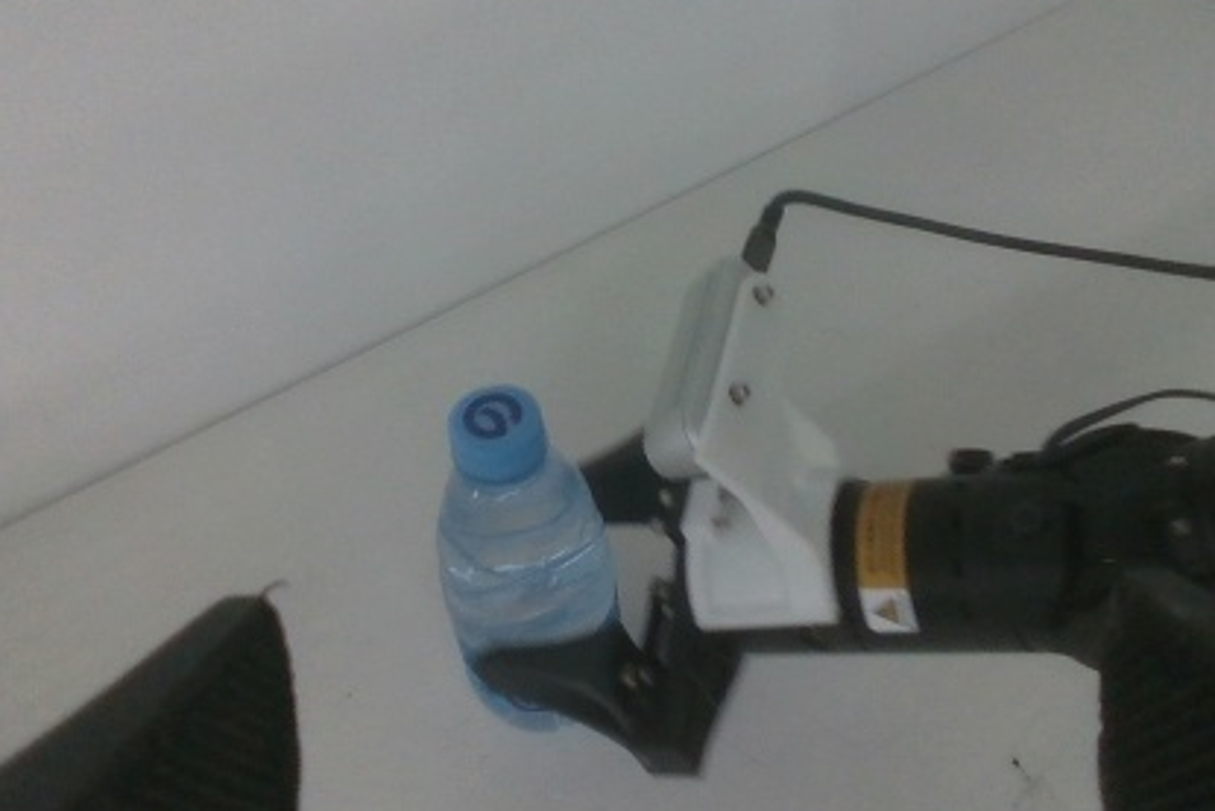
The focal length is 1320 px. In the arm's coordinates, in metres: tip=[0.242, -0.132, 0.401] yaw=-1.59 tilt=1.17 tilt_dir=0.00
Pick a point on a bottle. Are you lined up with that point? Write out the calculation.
Bottle: pixel (525, 560)
Going straight down, the gripper lands: below the image
Error right in the image ≈ -0.061 m
Error up in the image ≈ 0.202 m
Image right, in the arm's axes = (cos(yaw), sin(yaw)) = (cos(-1.59), sin(-1.59)) = (-0.019, -1.000)
Image up, in the arm's axes = (-sin(yaw), cos(yaw)) = (1.000, -0.019)
Move = error right × image right + error up × image up = -0.061 × (-0.019, -1.000) + 0.202 × (1.000, -0.019) = (0.203, 0.057) m
New position = tip + move = (0.242, -0.132) + (0.203, 0.057) = (0.445, -0.075) m
Distance to move = √(0.203² + 0.057²) = 0.211 m
Lined up (within 0.02 m)? 0.211 ≥ 0.02, so no
